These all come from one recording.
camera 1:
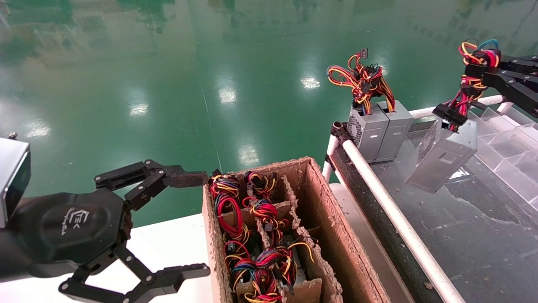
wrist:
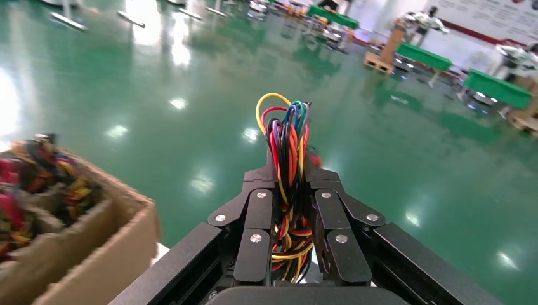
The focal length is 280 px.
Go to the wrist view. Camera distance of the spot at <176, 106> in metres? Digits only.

2.39

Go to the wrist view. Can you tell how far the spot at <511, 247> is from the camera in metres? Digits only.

2.15

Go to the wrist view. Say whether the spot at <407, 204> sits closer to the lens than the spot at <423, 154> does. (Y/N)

Y.

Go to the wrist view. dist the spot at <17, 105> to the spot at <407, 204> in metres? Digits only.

2.98

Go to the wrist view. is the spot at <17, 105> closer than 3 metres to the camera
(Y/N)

Y.

